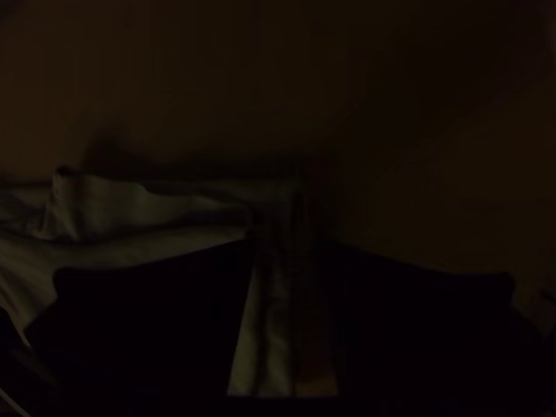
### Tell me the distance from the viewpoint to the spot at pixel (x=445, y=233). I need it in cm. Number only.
16.7

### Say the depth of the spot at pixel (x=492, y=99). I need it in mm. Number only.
142

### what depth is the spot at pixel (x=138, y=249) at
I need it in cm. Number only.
12.7

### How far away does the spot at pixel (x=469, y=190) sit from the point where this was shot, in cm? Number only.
15.9

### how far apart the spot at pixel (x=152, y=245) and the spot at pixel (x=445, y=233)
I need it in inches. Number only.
7.5

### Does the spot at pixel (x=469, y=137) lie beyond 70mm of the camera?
Yes

